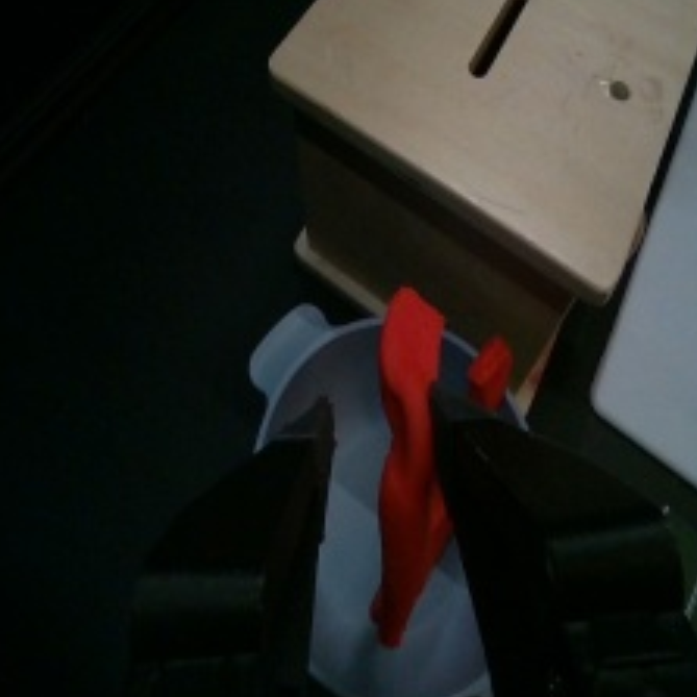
<question>I wonder if the wooden box at (498,123) is further away from the camera than the spot at pixel (276,207). Answer yes or no.</question>
<answer>No</answer>
